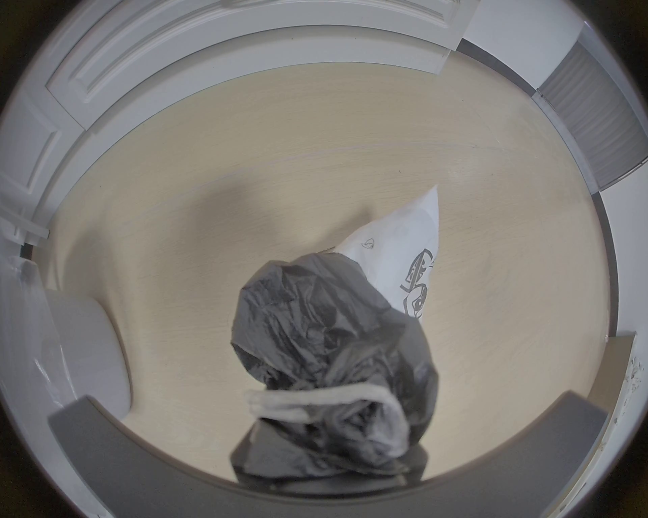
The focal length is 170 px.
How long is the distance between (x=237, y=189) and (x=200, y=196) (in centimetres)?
4.6

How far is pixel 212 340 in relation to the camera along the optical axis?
0.133 meters

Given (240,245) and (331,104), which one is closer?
(240,245)

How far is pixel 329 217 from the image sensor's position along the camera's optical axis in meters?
0.161

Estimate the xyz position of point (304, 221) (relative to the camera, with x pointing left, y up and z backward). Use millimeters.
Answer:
(17, 35, -159)

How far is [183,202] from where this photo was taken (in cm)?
15.9

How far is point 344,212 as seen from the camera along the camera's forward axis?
163mm

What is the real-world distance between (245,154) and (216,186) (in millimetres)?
50

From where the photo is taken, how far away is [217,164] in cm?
17.0

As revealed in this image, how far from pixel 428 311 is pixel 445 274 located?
0.042m

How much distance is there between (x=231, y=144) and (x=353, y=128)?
15.3 cm

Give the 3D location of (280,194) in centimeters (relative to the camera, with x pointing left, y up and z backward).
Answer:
(4.2, 6.4, -16.4)

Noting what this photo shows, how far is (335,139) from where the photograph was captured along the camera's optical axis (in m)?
0.183

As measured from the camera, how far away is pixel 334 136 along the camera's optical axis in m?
0.184

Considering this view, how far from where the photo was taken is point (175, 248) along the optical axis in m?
0.149

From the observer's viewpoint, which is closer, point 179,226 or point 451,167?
point 179,226

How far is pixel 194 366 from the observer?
127mm

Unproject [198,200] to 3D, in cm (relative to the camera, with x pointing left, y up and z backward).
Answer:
(13.6, 6.4, -16.0)

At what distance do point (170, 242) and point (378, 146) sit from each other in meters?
0.262

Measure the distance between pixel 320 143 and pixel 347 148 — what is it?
32 mm
